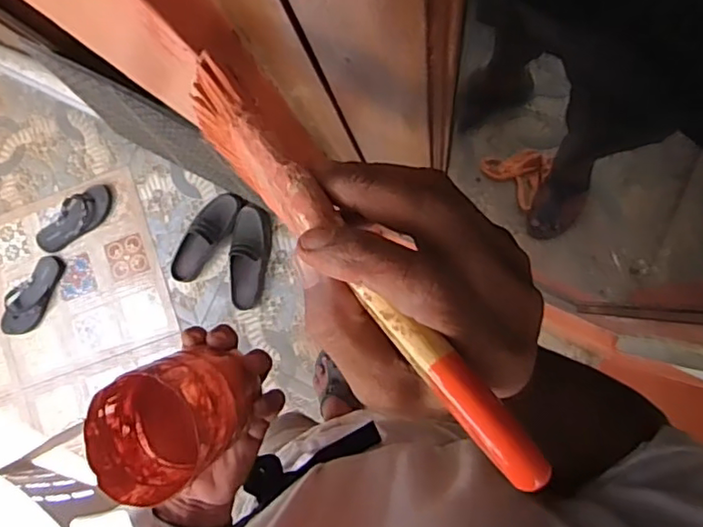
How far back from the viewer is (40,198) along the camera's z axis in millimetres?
1682

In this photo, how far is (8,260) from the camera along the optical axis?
1676 millimetres

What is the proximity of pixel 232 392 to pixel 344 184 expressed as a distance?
25.4 cm

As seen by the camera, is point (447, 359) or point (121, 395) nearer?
point (447, 359)

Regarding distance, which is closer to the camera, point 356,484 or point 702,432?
point 356,484

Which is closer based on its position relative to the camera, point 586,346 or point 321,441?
point 321,441

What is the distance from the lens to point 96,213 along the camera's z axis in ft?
5.422

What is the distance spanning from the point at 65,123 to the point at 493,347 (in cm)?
174.7

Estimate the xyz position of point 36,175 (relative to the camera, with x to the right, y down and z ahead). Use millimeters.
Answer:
(-901, -251, 1689)

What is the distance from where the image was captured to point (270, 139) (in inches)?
8.95

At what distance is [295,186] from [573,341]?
1342 mm

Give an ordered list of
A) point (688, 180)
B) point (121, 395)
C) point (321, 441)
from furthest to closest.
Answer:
1. point (688, 180)
2. point (321, 441)
3. point (121, 395)

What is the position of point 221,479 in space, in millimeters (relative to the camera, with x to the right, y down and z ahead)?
(-107, 177, 484)

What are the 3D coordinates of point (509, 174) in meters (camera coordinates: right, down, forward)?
(0.386, -0.218, 1.437)

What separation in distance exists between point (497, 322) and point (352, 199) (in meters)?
0.070

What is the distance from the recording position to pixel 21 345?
1.667 m

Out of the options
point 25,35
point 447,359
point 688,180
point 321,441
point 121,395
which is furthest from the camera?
point 25,35

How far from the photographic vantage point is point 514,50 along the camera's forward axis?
1.312 meters

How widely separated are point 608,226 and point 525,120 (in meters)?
0.335

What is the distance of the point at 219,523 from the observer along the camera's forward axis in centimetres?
49.0

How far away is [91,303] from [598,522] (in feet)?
5.196

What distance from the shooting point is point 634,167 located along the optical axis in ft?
4.629

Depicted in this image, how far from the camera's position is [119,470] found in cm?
40.5
